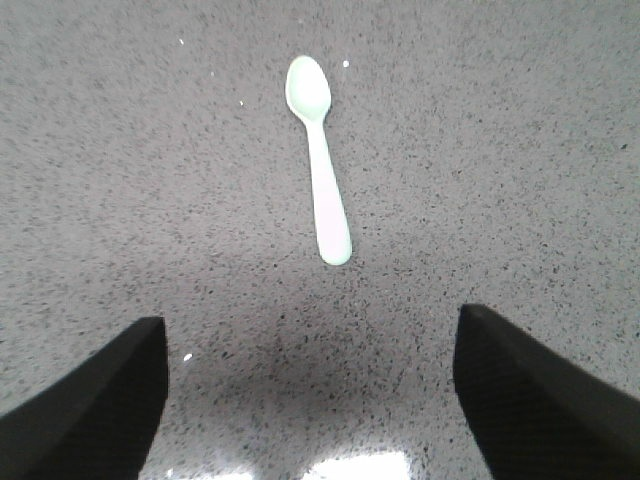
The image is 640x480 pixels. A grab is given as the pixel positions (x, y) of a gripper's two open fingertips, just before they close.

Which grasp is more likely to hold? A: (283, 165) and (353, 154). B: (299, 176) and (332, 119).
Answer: A

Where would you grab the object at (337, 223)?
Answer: [[293, 159], [344, 155]]

